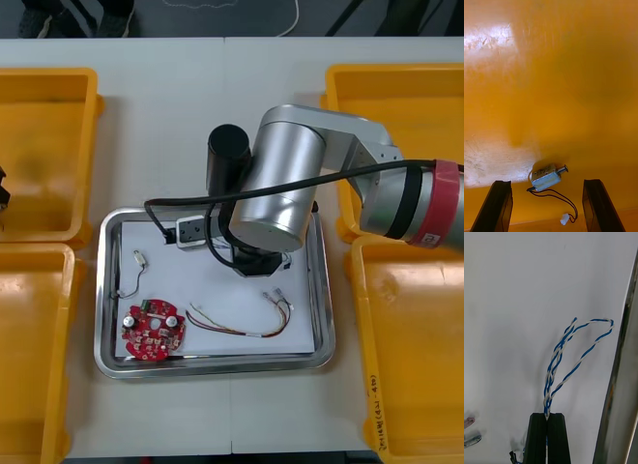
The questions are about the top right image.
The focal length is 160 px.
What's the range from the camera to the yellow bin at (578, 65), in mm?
about 100 millimeters
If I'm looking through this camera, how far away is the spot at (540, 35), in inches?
about 3.6 inches
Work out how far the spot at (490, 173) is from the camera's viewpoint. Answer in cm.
about 12.9 centimeters
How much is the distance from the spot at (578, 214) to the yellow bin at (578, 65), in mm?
about 134 millimeters
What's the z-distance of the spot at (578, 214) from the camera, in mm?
about 151 millimeters
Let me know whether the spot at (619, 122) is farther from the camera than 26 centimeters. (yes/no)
no
